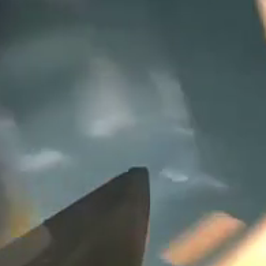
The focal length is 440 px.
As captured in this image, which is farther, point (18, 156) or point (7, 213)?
point (18, 156)

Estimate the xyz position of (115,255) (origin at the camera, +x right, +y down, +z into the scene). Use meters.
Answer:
(-0.003, 0.022, 0.081)

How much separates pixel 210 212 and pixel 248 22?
5.47 inches

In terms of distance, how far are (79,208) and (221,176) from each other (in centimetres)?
27.2

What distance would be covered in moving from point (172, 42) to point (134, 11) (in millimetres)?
43

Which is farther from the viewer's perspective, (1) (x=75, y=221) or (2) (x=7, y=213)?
(2) (x=7, y=213)

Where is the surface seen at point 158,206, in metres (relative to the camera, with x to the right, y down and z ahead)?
(0.022, 0.058, 0.357)

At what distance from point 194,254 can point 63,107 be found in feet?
0.48

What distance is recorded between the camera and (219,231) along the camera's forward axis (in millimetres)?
297

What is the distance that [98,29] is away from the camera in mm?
360

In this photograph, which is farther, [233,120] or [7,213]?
[233,120]

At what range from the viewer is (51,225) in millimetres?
77

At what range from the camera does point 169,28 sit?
1.179 feet

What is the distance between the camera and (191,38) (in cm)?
34.7

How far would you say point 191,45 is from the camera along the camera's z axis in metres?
0.35

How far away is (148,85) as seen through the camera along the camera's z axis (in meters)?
0.38

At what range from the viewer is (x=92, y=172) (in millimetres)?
358

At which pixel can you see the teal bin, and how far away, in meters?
(121, 71), 0.372 meters
